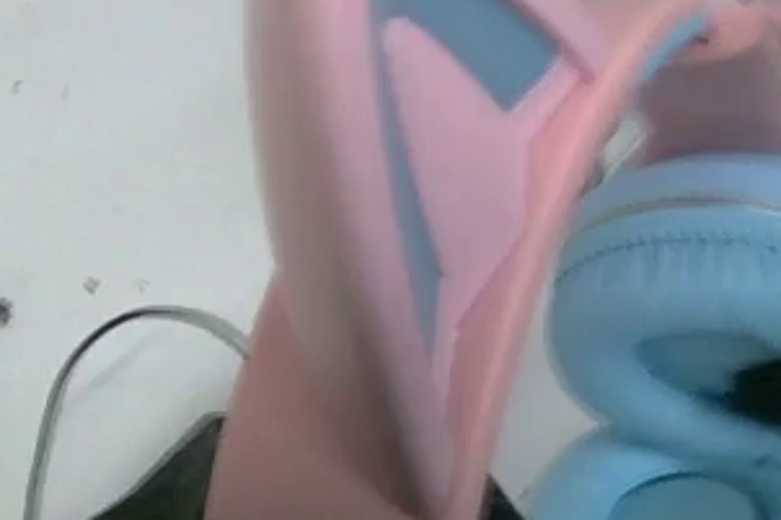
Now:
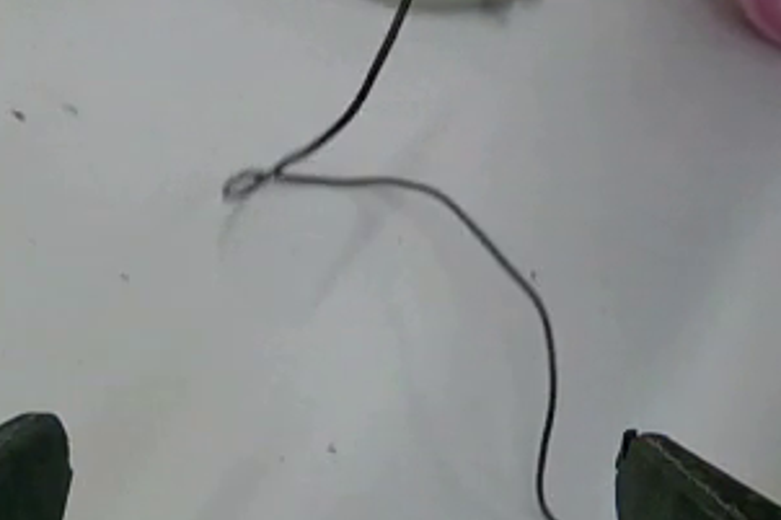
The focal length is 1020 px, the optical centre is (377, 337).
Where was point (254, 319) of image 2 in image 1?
hidden
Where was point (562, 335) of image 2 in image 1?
out of view
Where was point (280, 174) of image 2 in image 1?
hidden
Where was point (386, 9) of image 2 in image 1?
hidden
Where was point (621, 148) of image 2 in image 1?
hidden
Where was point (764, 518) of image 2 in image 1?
on the gripper
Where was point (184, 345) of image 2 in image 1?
out of view
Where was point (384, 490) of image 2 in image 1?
out of view
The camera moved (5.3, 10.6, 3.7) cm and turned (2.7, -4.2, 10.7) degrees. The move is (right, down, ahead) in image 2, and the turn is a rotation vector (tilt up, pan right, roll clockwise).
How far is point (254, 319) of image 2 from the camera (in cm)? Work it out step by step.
Same point in image 1: hidden, so can't triangulate
Estimated depth ≈ 38.7 cm
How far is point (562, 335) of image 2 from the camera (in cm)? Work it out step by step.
Same point in image 1: out of view, so can't triangulate
Estimated depth ≈ 42.5 cm
